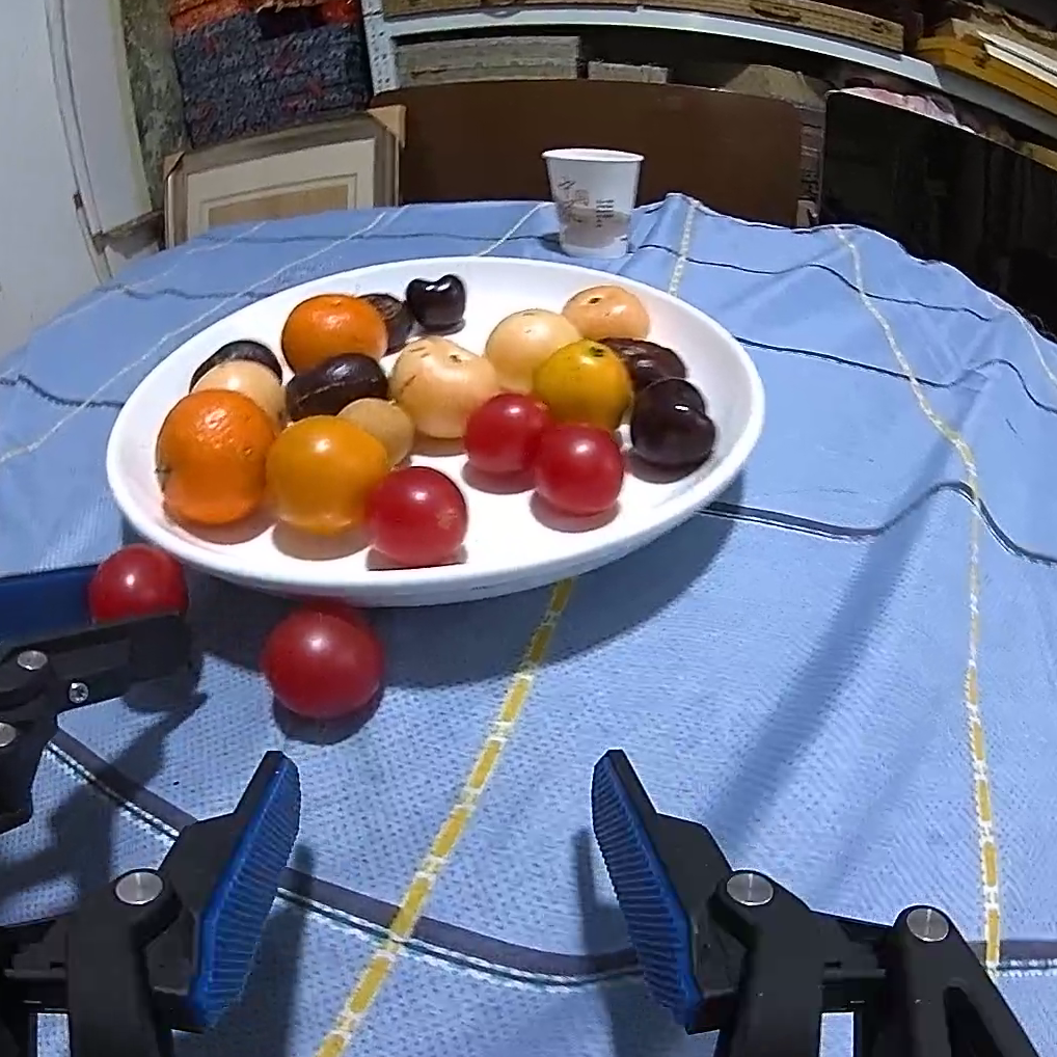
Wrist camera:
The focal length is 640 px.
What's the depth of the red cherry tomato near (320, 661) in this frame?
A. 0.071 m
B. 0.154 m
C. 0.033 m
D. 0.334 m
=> B
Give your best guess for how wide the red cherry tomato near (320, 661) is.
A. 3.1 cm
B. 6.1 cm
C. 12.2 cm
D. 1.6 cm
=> A
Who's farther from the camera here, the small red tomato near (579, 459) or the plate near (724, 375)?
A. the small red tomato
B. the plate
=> B
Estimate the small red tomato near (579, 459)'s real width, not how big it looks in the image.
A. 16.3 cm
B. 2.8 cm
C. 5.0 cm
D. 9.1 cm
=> B
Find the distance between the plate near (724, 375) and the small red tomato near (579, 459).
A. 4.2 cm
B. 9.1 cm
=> B
